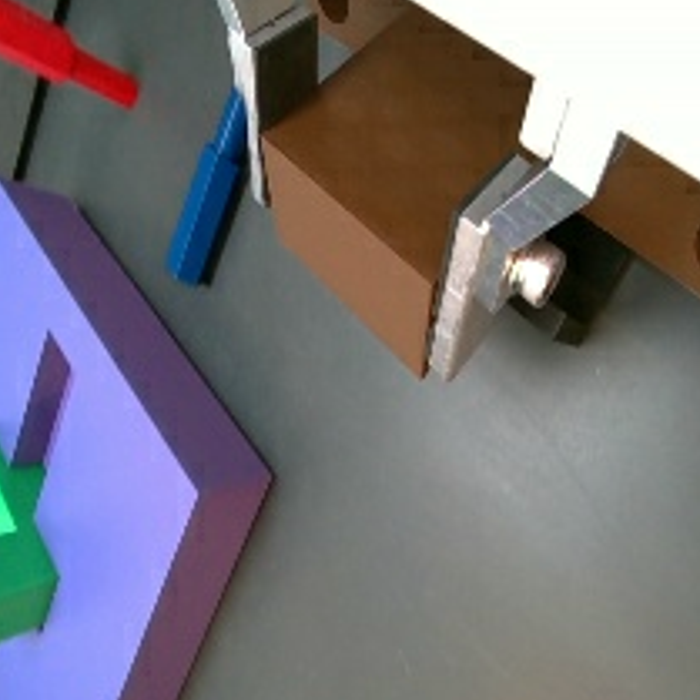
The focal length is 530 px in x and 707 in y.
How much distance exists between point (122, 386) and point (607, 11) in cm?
23.5

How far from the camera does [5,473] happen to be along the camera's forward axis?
0.300 metres

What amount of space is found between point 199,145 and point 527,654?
0.255 meters

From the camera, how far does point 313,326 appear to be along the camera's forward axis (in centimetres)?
25.6

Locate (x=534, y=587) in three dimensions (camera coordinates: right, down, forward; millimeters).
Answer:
(70, 68, 200)

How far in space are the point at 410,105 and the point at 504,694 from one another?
168mm

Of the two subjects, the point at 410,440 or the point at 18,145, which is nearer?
the point at 410,440

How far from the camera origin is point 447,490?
0.218 meters

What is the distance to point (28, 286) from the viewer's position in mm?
295

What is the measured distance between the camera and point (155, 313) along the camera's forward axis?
317 mm

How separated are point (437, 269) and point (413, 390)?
0.100 m

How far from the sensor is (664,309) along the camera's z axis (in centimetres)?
18.1

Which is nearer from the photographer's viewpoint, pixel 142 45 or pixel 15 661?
pixel 15 661

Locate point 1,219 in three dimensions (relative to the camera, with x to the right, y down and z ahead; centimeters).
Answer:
(-21.6, -6.1, 31.5)

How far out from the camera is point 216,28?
0.972 feet

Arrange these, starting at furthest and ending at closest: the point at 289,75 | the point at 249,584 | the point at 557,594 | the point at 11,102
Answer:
the point at 11,102, the point at 249,584, the point at 557,594, the point at 289,75

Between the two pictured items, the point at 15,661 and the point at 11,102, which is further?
the point at 11,102

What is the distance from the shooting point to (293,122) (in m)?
0.157

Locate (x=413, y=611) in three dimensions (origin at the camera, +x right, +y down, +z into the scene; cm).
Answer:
(2.7, 8.4, 22.4)

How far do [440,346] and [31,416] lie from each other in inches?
10.56

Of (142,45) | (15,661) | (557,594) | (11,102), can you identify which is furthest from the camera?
(11,102)

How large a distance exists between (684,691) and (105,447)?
248 mm

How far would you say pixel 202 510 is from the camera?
0.226m
